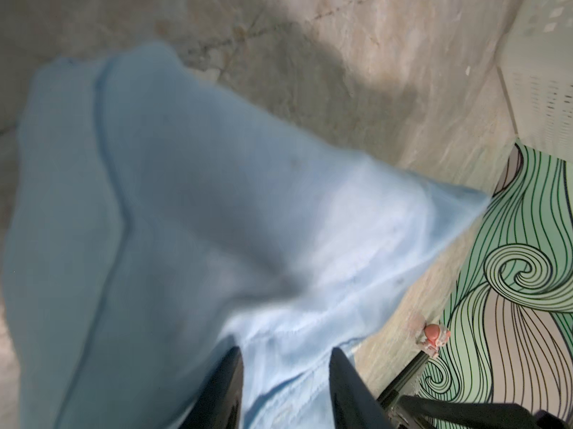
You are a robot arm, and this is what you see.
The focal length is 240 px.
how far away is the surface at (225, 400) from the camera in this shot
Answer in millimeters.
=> 66 mm, roughly.
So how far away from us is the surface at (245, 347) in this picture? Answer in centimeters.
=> Depth: 11.7 cm.
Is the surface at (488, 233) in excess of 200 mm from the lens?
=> yes
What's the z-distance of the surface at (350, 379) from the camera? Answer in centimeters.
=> Roughly 7.4 cm from the viewpoint.
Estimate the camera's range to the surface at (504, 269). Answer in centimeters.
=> Close to 51.4 cm.
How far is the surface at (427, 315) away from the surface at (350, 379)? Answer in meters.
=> Approximately 0.466 m.
